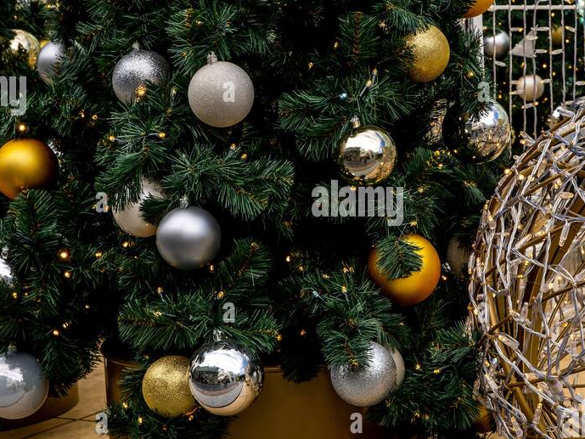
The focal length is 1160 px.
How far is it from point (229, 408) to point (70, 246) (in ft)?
2.65

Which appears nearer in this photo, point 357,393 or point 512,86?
point 357,393

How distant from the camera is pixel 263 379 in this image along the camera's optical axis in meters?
3.04

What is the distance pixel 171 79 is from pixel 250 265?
0.53m

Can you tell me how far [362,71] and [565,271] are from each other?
2.53 ft

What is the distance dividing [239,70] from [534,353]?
42.8 inches

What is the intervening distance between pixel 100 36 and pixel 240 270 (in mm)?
808

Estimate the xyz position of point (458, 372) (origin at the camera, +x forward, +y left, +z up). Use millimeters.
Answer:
(2992, -434, -399)

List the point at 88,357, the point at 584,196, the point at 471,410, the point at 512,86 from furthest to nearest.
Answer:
the point at 512,86 → the point at 88,357 → the point at 471,410 → the point at 584,196

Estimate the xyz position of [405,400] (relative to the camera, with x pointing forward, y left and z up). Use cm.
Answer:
(298, -29, -47)

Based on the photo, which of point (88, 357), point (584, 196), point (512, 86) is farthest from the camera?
point (512, 86)

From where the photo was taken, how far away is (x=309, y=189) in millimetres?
3104

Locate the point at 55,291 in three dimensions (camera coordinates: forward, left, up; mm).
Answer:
(3372, 681, -208)

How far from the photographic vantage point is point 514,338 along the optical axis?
109 inches

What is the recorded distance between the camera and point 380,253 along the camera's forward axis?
2989 millimetres

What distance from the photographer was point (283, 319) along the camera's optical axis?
9.99ft

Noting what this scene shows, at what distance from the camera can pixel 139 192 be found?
9.76 feet

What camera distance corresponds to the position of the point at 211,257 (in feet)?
9.67

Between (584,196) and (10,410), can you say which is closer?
(584,196)

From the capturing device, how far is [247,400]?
2877 mm

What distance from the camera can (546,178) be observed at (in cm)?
273

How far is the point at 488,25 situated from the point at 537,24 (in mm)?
444

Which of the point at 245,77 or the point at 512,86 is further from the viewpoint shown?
the point at 512,86
